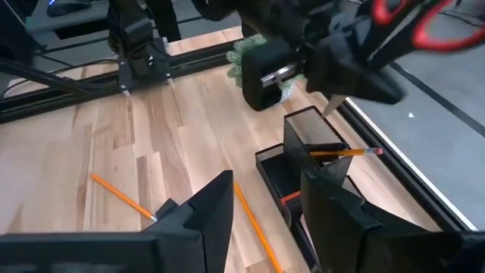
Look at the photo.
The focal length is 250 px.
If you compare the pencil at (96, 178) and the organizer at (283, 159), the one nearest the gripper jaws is the organizer.
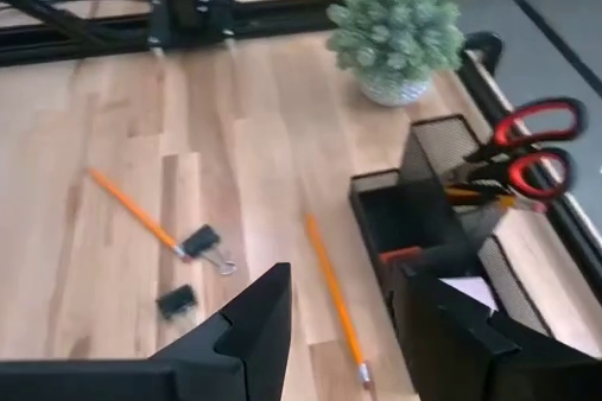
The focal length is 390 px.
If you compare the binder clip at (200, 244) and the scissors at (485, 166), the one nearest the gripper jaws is the scissors.
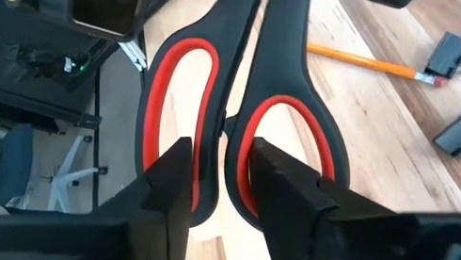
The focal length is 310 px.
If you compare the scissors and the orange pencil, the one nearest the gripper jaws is the scissors.
